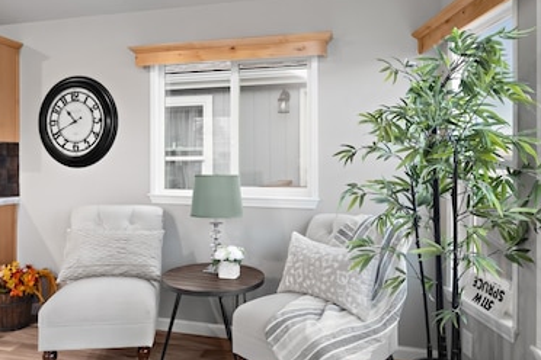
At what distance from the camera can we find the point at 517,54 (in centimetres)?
199

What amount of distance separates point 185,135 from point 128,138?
438mm

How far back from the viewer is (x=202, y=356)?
2.80 metres

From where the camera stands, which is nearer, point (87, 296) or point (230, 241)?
point (87, 296)

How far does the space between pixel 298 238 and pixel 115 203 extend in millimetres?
1562

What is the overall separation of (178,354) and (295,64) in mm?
2149

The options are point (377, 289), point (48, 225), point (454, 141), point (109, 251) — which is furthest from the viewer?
point (48, 225)

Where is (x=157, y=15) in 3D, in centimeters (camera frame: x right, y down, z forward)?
(-86, -126, 321)

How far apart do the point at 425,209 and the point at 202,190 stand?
1.40m

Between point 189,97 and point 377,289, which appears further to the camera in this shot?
point 189,97

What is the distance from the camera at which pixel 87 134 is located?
3.35 meters

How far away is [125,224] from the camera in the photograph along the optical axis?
3.03 meters

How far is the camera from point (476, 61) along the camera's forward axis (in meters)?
1.72

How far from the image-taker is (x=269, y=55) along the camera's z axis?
295cm

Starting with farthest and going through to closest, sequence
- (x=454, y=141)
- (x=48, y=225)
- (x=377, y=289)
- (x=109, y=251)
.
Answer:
(x=48, y=225) > (x=109, y=251) > (x=377, y=289) > (x=454, y=141)

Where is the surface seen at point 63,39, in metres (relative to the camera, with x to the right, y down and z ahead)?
(-1.68, -1.14, 3.38)

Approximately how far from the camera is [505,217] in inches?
68.6

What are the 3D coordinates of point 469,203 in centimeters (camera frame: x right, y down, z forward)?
(83, 10, 184)

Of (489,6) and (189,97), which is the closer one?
(489,6)

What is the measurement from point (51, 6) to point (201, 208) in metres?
2.05

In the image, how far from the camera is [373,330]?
6.97 feet

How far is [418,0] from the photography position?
2787 millimetres

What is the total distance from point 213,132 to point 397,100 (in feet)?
4.44
